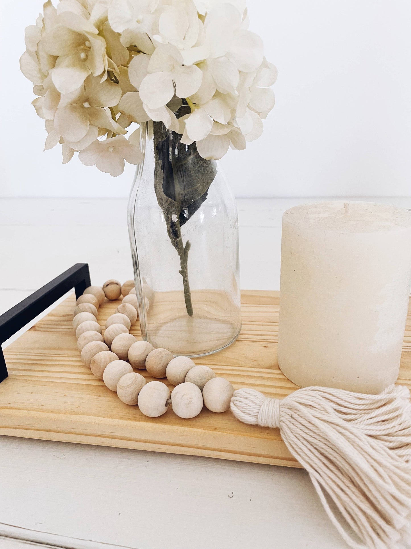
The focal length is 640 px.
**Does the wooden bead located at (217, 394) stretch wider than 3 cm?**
No

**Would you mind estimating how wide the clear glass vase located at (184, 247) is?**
~6.8 cm

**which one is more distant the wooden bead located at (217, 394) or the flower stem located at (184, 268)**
The flower stem

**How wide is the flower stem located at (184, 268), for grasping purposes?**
~0.6 cm

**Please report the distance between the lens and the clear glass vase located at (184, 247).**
~41.1 cm

